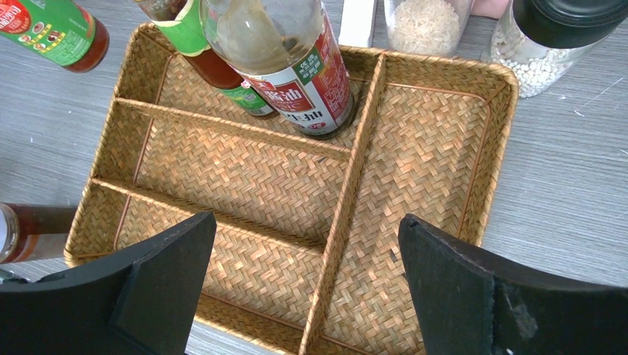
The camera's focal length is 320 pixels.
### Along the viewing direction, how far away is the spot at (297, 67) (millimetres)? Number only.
173

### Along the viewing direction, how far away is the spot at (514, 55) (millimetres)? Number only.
229

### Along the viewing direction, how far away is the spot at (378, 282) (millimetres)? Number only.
290

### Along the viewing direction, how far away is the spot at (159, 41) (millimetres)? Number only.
340

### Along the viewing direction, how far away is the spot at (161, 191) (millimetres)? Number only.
358

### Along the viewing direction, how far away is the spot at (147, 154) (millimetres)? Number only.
368

